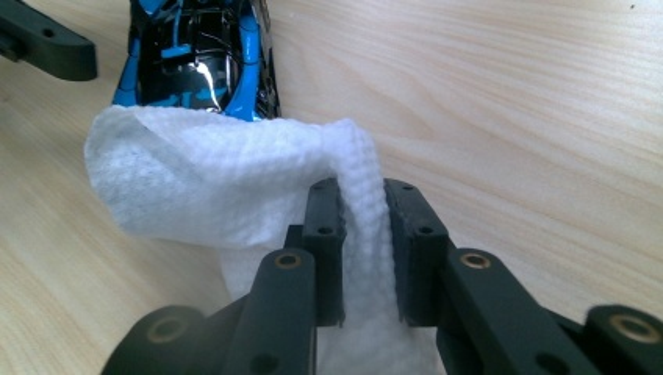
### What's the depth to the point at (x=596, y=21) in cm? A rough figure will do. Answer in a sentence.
The distance from the camera to the point at (x=596, y=21) is 16 centimetres.

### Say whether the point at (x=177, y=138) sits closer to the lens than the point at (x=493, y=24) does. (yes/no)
yes

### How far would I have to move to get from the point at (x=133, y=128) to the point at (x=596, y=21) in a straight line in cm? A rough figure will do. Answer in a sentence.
The distance of the point at (x=133, y=128) from the point at (x=596, y=21) is about 20 centimetres.

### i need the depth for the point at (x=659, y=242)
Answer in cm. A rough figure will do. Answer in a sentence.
Measured from the camera, the point at (x=659, y=242) is 11 centimetres away.

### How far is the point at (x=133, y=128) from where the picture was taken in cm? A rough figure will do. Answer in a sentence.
From where the picture was taken, the point at (x=133, y=128) is about 9 centimetres away.

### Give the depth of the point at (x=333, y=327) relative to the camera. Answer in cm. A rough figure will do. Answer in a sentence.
The camera's distance to the point at (x=333, y=327) comes out to 7 centimetres.

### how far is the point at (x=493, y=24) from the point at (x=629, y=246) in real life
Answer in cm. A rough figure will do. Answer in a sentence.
Measured point to point, the point at (x=629, y=246) and the point at (x=493, y=24) are 12 centimetres apart.

